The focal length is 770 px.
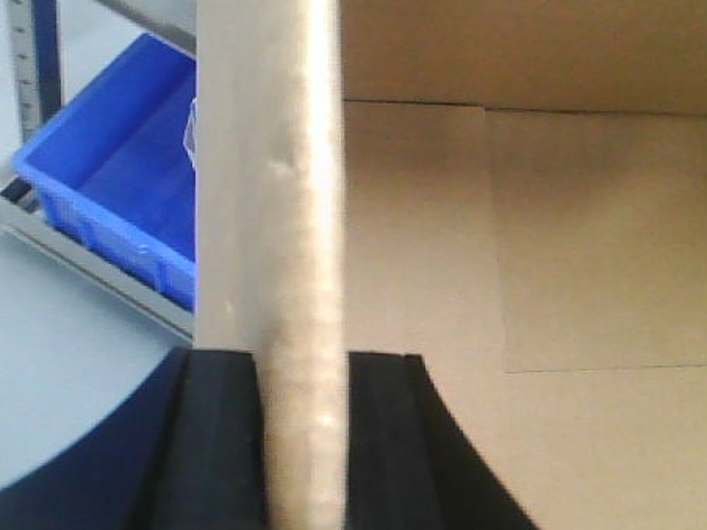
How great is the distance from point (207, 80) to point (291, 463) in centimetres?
12.7

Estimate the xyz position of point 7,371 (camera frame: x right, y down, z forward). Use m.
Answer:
(-0.512, 0.158, 1.115)

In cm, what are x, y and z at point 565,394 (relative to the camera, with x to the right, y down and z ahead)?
(9.1, 5.6, 35.1)

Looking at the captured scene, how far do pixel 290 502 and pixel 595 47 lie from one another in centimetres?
29.2

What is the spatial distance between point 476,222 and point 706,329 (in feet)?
0.379

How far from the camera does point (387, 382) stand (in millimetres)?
103

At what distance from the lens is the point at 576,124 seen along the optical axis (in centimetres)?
39.1

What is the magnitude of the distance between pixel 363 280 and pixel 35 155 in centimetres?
79.3

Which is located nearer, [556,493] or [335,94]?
[335,94]

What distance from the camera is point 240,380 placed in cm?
10.1

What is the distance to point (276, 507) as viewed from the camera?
0.085m

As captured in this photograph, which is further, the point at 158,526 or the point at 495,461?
the point at 495,461

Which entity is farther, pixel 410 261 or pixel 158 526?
pixel 410 261

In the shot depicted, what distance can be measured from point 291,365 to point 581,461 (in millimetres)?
277

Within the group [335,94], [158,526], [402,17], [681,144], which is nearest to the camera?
[158,526]

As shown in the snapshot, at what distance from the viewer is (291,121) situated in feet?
0.340

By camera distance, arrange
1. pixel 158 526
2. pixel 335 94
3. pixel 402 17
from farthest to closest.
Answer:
pixel 402 17 → pixel 335 94 → pixel 158 526

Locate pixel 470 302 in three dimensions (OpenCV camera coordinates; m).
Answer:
(0.051, 0.016, 0.350)

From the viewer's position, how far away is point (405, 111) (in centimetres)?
36.3

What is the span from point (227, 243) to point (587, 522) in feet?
0.827

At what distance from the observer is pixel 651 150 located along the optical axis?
0.396 meters

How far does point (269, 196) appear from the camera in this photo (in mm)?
106

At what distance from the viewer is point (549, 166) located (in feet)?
1.253
